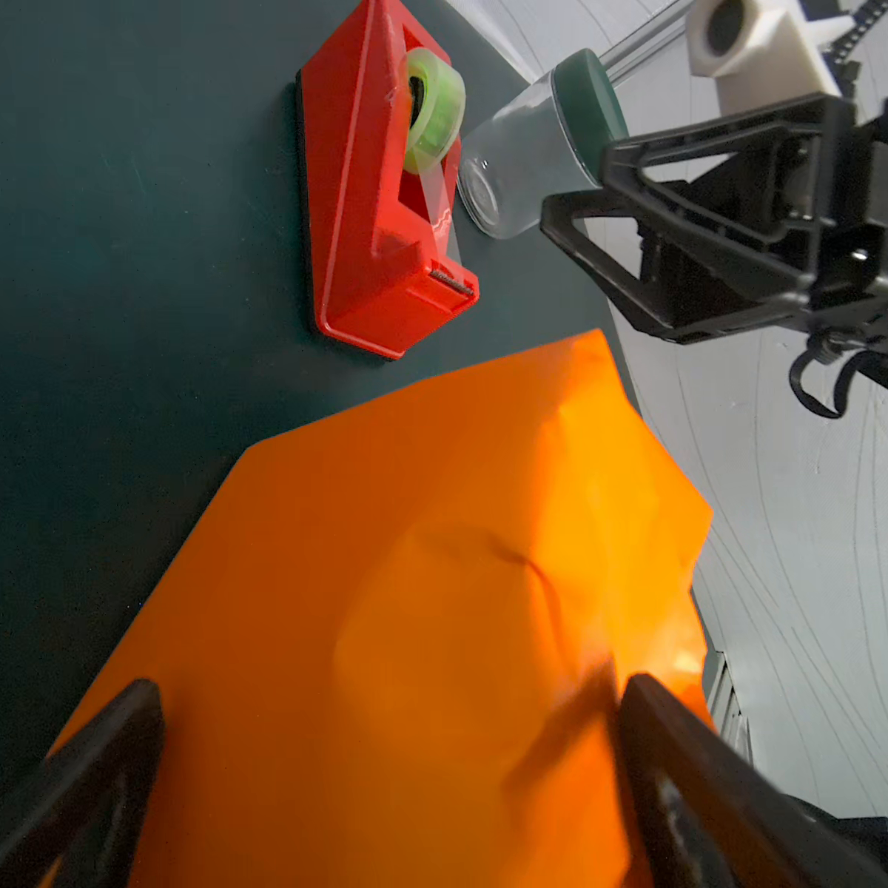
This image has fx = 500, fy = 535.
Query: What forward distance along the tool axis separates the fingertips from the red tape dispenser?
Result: Roughly 21.3 cm
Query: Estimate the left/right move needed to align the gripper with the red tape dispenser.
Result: Left by 0.2 cm
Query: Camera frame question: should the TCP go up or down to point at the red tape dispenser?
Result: Up
